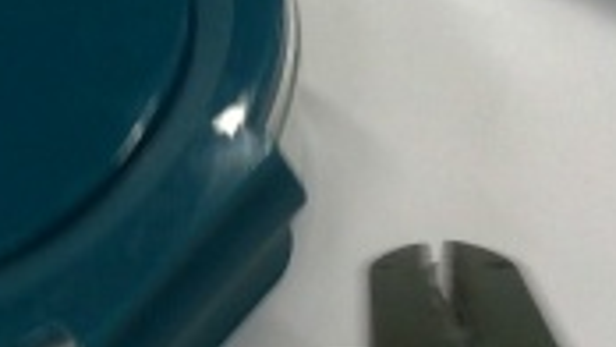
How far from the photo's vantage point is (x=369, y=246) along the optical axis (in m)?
0.21

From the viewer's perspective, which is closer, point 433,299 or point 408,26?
point 433,299

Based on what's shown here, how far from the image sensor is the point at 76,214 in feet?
0.48

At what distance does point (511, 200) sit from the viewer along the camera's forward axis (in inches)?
7.96

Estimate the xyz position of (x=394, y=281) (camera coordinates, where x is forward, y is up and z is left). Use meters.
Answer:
(0.097, -0.014, -0.011)

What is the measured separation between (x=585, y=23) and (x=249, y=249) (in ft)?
0.45

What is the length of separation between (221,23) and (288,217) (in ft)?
0.14

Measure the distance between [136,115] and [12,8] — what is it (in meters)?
0.05

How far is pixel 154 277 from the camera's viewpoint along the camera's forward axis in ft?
0.45

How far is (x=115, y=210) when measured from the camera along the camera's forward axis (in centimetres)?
14.6

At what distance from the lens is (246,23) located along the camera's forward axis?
0.16m

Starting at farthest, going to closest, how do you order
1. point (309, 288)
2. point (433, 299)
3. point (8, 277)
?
1. point (309, 288)
2. point (8, 277)
3. point (433, 299)

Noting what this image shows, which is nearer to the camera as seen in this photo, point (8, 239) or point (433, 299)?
point (433, 299)

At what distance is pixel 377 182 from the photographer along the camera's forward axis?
0.22 metres

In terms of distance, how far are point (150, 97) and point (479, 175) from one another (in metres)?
0.10

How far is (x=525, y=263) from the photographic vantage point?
0.19 meters

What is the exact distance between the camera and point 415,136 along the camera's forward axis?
221 mm

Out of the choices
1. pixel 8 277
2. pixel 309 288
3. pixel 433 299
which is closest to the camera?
pixel 433 299

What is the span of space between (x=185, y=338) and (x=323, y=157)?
0.09 metres

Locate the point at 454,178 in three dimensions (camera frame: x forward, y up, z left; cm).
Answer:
(21.0, -0.2, -4.1)

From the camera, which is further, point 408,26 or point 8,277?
point 408,26

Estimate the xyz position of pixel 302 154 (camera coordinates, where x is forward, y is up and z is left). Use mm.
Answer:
(227, 5, 1)
